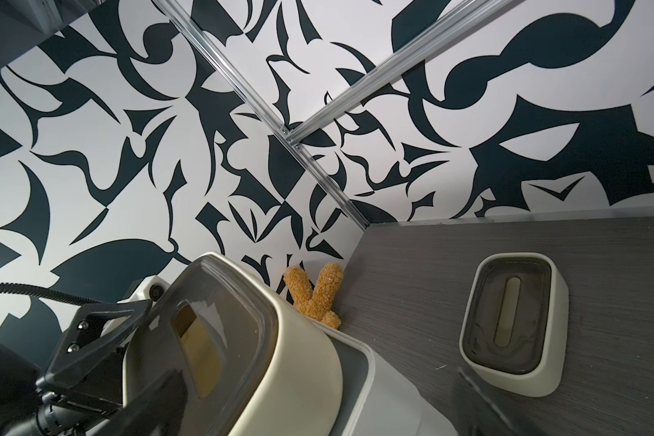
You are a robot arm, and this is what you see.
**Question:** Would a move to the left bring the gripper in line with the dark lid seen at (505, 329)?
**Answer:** no

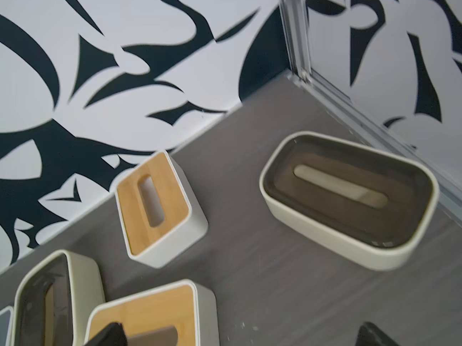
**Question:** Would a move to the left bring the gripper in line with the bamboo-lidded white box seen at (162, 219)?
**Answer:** yes

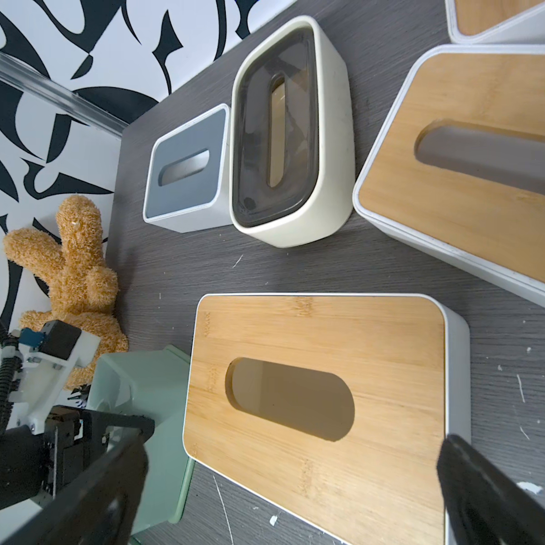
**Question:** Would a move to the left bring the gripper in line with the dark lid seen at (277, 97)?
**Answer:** yes

